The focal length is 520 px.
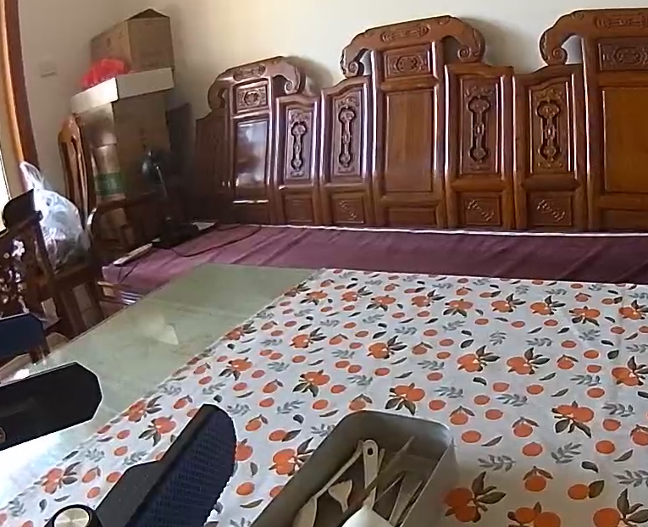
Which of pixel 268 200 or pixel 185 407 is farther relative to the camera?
pixel 268 200

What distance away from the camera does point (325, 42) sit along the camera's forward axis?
183.4 centimetres

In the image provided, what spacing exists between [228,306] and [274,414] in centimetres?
41.2

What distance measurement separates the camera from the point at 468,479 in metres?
0.468

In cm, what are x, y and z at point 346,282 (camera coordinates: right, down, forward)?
(4.5, 3.7, 102.9)

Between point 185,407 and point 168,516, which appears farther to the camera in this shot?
point 185,407

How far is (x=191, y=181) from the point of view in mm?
2334

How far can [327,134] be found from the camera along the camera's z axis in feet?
6.092

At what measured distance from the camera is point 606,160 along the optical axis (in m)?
1.293

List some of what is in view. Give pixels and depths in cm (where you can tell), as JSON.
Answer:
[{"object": "orange-patterned tablecloth", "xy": [577, 374], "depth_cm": 58.2}, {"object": "carved wooden sofa", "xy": [492, 153], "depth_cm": 149.7}, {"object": "glass-topped table", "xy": [170, 331]}]

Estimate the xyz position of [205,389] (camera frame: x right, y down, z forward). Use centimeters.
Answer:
(-17.9, 18.1, 74.2)

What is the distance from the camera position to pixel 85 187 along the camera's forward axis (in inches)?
80.70

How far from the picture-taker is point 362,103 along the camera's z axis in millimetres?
1749

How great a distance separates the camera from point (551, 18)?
134.5 centimetres

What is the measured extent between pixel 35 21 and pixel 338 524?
2.570 metres

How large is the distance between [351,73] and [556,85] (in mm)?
717

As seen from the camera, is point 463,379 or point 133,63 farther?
point 133,63

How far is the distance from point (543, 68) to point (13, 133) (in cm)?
226.8
